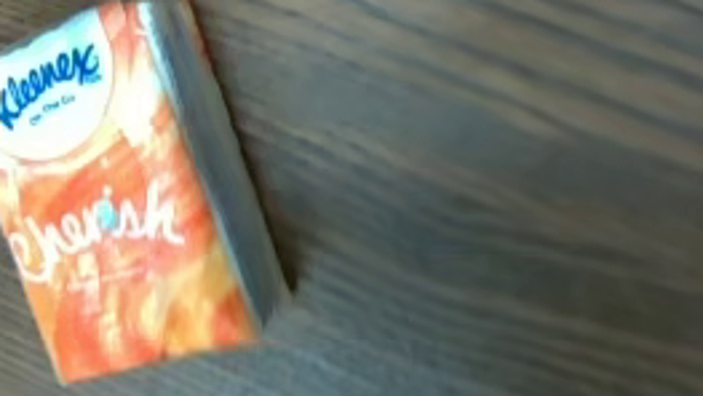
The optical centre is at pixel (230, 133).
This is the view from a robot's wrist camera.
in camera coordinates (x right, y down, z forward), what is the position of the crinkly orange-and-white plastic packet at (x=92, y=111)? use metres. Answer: (-0.028, -0.004, 0.174)
